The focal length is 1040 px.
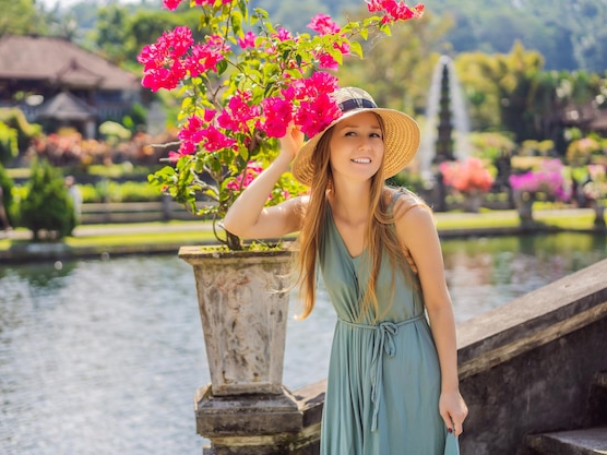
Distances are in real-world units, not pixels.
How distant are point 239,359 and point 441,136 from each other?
34909mm

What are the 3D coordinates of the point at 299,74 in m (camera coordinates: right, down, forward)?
(-0.01, -0.58, 3.92)

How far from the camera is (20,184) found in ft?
109

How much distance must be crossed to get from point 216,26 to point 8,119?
39793 mm

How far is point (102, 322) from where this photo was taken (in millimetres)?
13125

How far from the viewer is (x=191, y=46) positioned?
405 centimetres

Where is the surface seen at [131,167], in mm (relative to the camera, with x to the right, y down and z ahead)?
(-6171, -2155, 37175)

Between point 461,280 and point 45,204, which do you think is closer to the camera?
point 461,280

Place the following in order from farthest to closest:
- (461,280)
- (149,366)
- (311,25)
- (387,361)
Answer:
(461,280), (149,366), (311,25), (387,361)

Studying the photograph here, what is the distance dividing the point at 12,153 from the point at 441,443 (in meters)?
35.8

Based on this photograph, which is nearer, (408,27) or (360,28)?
(360,28)

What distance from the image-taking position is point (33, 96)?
5255 cm

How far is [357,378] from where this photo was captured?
122 inches

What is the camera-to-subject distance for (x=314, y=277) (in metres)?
3.29

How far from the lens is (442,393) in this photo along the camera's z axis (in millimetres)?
2984

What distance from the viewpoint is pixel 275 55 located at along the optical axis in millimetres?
4030

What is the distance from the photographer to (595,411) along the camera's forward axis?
409 cm

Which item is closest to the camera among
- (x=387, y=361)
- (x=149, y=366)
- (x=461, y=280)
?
(x=387, y=361)

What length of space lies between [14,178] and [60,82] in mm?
17683

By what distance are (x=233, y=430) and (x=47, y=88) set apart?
4988cm

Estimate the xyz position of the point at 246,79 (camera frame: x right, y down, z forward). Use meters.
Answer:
(-0.23, -0.59, 4.13)

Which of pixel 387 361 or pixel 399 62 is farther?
pixel 399 62

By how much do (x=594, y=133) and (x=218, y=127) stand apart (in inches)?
2332
